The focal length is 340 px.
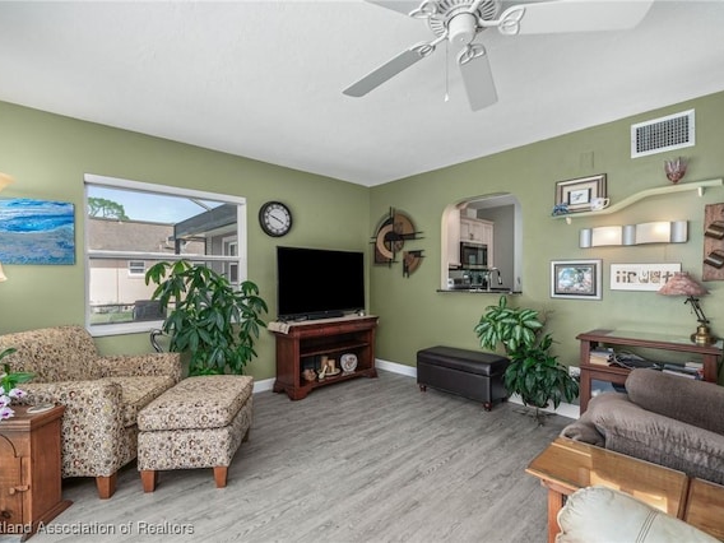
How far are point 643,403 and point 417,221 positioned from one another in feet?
10.1

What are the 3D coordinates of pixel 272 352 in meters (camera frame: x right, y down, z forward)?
(-1.04, 0.94, 4.01)

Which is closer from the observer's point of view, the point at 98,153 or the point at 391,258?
the point at 98,153

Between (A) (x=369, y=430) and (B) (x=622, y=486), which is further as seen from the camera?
(A) (x=369, y=430)

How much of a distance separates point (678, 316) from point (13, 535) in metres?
4.30

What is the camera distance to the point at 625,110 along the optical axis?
269cm

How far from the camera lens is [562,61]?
6.83 feet

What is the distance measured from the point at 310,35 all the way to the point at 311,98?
2.25 ft

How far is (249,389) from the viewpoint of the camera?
260 cm

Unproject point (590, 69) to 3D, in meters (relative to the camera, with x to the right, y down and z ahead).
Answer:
(1.46, -1.29, 2.16)

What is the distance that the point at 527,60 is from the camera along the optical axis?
6.81 ft

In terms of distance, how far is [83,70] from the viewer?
2.24 metres

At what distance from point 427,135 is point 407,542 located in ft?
10.1

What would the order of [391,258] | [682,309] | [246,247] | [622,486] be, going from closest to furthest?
[622,486], [682,309], [246,247], [391,258]

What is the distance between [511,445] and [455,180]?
2.82 m

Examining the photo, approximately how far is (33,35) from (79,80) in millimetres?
445

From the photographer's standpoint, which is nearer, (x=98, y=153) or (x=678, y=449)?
(x=678, y=449)

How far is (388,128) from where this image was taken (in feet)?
10.1

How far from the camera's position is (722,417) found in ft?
5.52

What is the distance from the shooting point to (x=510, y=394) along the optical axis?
327 cm

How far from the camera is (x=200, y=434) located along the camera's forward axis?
2.10 m

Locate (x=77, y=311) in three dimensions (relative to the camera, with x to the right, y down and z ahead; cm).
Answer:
(-235, 33, 290)

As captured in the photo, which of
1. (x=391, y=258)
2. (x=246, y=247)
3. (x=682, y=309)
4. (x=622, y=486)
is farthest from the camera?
(x=391, y=258)
